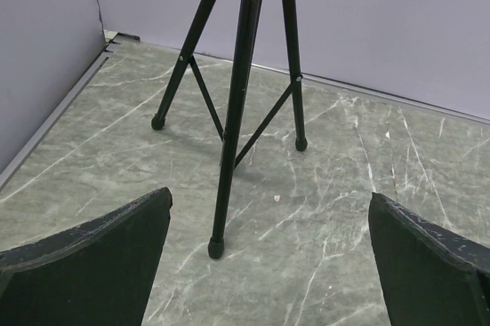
Prompt: How far is the black tripod located at x=238, y=102 displaced sideways from the gripper fingers?
1. right 0.036m 2. left 0.036m
Response: 2.

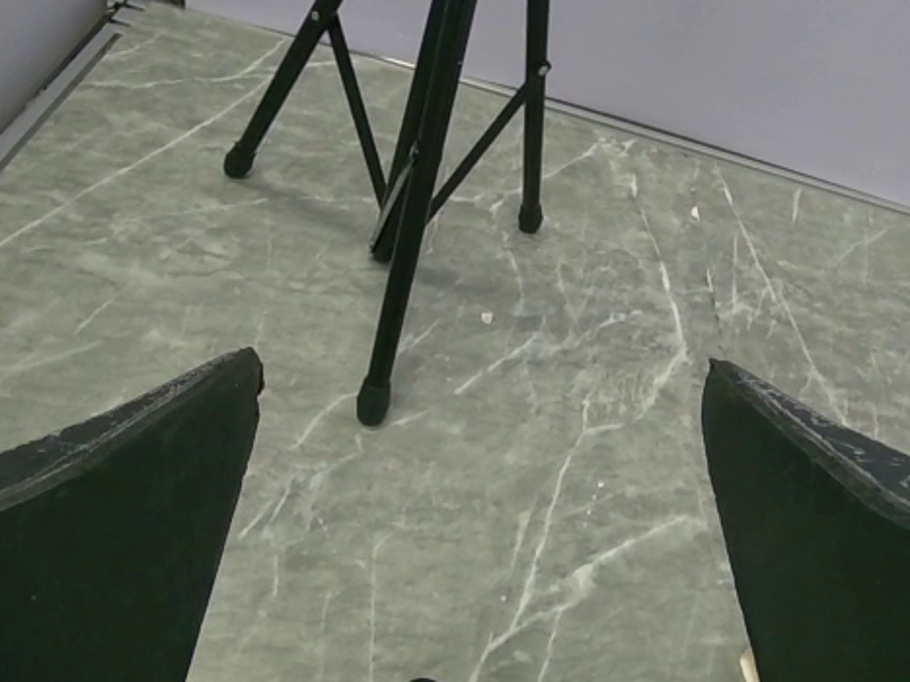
Prompt: How far is the tripod located at x=456, y=65 displaced sideways from the gripper fingers?
1. left 0.022m 2. right 0.022m
Response: 1.

